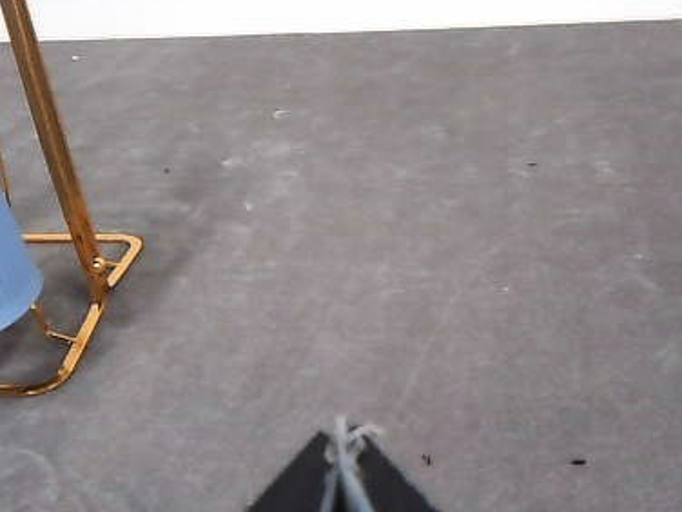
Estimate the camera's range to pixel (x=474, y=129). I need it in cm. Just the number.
53.8

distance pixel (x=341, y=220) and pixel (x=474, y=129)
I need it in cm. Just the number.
14.3

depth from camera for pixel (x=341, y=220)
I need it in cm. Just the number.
44.4

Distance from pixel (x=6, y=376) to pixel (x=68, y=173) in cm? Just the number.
8.9

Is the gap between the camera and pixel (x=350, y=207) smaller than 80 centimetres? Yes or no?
Yes

